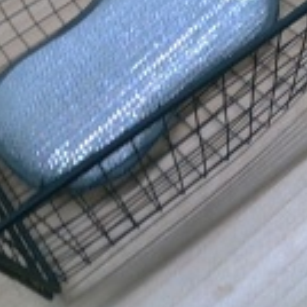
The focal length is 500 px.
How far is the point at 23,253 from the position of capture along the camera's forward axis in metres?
0.228

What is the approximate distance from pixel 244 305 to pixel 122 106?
106mm

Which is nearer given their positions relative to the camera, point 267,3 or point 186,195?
point 186,195

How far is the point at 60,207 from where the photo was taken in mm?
241

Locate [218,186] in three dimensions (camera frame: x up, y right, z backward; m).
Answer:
(-0.016, 0.031, -0.233)

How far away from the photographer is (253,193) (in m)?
0.229

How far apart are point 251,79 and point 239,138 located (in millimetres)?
37

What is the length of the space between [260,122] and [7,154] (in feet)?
0.403

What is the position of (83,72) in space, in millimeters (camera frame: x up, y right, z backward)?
(41, -35, -250)

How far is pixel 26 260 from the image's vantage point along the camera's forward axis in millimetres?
226

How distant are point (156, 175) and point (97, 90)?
51mm

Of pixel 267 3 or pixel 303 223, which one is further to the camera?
pixel 267 3

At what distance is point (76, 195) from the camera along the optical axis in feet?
0.792

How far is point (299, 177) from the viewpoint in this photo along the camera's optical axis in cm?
22.8

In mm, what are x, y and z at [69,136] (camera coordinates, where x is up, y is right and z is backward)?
(8, -39, -233)

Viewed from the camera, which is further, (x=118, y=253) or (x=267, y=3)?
(x=267, y=3)

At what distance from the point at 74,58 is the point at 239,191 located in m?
0.107

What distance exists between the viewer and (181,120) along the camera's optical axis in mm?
252

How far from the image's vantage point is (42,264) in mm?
225

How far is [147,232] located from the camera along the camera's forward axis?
229 millimetres

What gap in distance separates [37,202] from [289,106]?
5.65 inches
